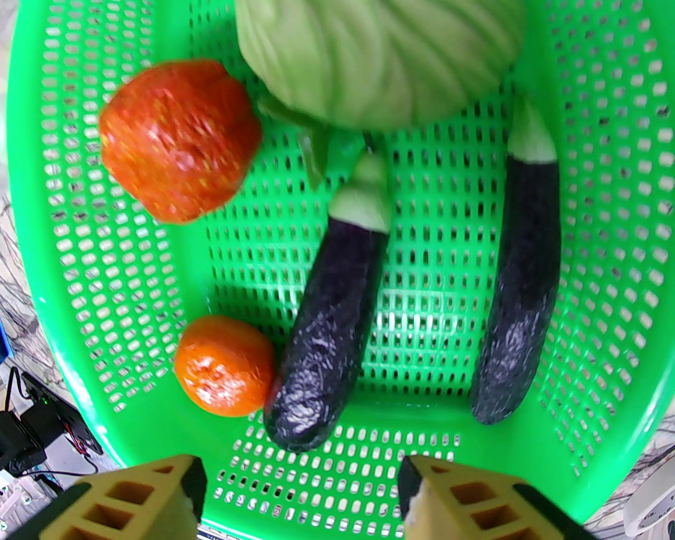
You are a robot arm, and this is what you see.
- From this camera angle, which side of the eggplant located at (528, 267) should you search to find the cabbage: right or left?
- Left.
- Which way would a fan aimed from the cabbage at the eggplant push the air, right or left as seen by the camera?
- Right.
